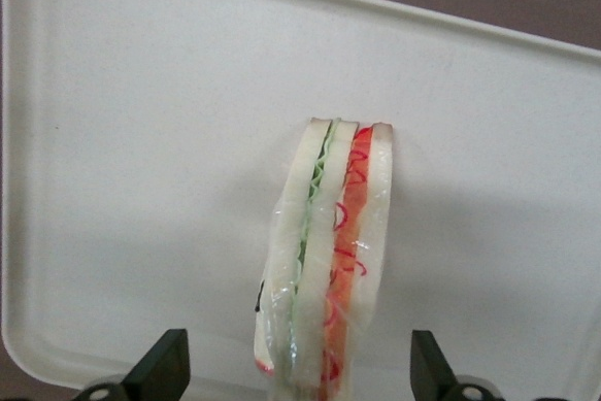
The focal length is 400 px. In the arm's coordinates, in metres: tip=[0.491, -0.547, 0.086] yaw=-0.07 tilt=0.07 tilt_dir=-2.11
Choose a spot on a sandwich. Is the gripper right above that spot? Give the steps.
Sandwich: pixel (325, 266)
Going straight down, the gripper lands at: (303, 337)
Gap right in the picture: about 0.009 m
Gap up in the picture: about 0.028 m
Picture right, in the arm's axes = (cos(yaw), sin(yaw)) = (cos(-0.07), sin(-0.07)) = (0.998, -0.070)
Picture up, in the arm's axes = (-sin(yaw), cos(yaw)) = (0.070, 0.998)
Move = gap right * picture right + gap up * picture up = 0.009 * (0.998, -0.070) + 0.028 * (0.070, 0.998) = (0.011, 0.027) m
New position = tip + move = (0.491, -0.547) + (0.011, 0.027) = (0.502, -0.520) m
Length of the move = sqrt(0.011^2 + 0.027^2) = 0.029 m
Lined up (within 0.02 m)? 0.029 >= 0.02, so no
